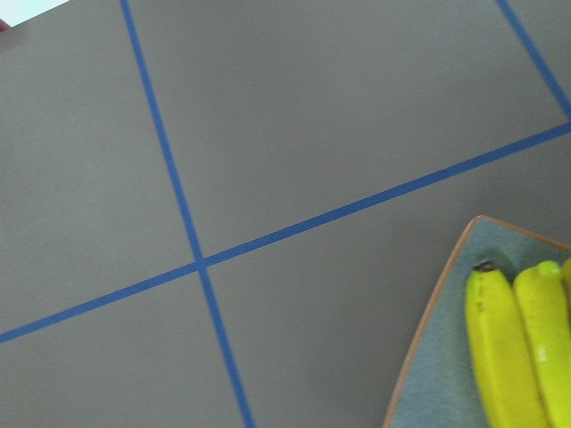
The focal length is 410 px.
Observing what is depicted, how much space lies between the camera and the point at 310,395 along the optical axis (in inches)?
15.49

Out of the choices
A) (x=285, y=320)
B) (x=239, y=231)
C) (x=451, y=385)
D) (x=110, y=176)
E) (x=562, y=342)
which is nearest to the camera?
(x=562, y=342)

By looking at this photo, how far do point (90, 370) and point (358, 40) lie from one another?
1.513ft

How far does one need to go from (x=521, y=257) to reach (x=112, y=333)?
1.319ft

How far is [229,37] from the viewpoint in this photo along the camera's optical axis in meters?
0.49

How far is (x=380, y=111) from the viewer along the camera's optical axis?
44.2 centimetres

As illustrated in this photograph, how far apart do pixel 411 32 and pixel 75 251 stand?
17.62 inches

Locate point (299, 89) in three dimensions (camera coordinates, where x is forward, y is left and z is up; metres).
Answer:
(0.463, -0.015, 0.141)

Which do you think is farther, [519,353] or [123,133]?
[123,133]

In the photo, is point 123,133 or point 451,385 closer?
point 451,385

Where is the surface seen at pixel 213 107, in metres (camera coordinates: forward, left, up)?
(0.477, 0.083, 0.125)

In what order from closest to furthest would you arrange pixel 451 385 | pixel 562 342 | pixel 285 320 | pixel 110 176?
1. pixel 562 342
2. pixel 451 385
3. pixel 285 320
4. pixel 110 176

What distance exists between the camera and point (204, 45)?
497mm

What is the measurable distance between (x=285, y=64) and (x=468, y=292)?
31.0cm

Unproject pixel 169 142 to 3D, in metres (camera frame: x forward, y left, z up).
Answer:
(0.477, 0.134, 0.085)

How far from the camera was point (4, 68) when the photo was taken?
1.781 ft

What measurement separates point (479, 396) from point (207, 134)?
0.37 m

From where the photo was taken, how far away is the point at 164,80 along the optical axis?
1.628ft

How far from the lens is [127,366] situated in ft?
1.41

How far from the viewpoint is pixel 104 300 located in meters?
0.45

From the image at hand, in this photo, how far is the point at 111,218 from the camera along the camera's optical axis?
1.537ft

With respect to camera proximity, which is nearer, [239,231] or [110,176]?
[239,231]

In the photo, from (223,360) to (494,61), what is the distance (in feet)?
1.36
